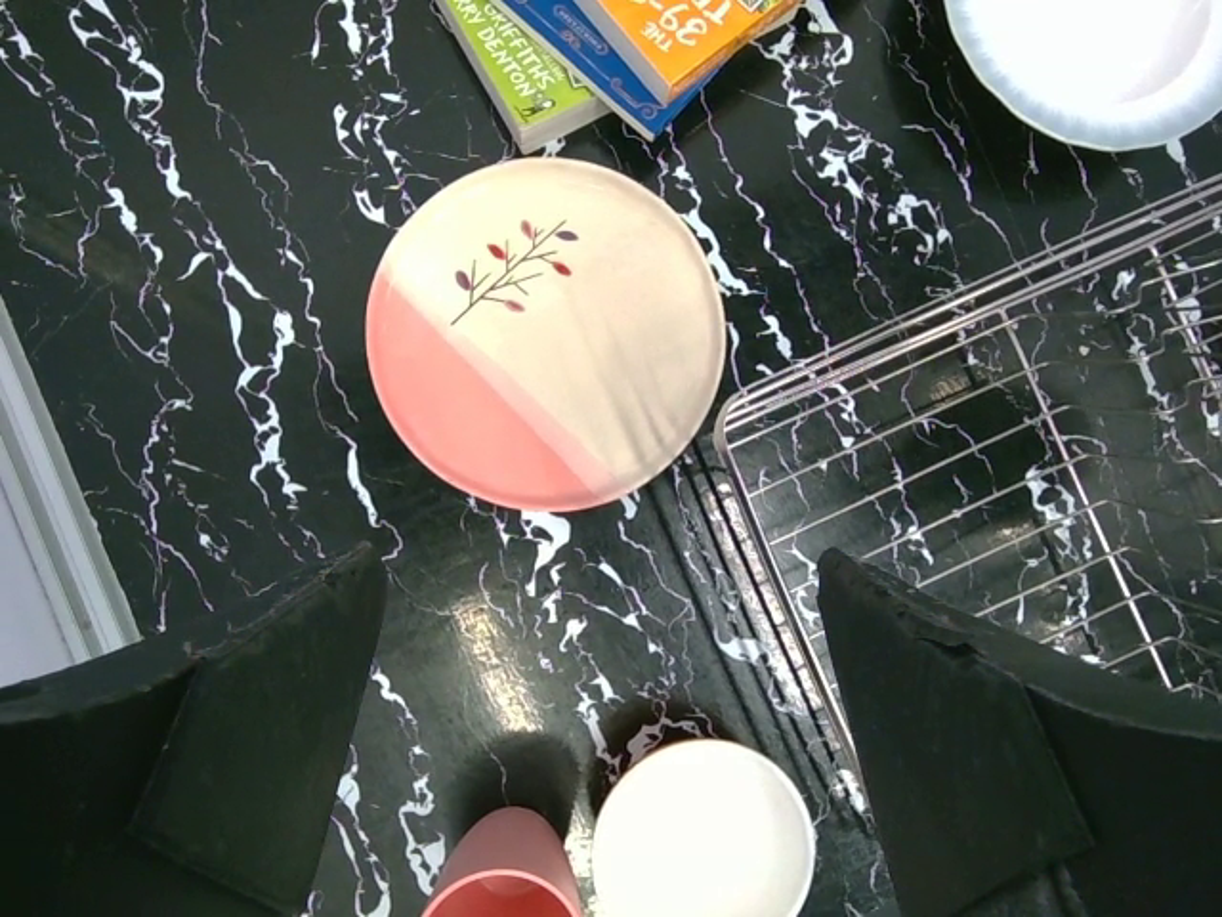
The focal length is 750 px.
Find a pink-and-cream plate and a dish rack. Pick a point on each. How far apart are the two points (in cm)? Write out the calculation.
Pink-and-cream plate: at (545, 319), depth ≈ 44.2 cm
Dish rack: at (1007, 447), depth ≈ 46.7 cm
Difference across the image ≈ 29.9 cm
Depth difference = 46.7 - 44.2 = 2.5 cm
Distance = √(difference across the image² + depth difference²) = √(29.9² + 2.5²) = 30.0 cm
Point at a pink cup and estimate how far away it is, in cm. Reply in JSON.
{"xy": [506, 870], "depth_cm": 32.7}
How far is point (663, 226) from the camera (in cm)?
44.7
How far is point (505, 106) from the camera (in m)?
0.428
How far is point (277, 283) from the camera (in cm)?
43.9
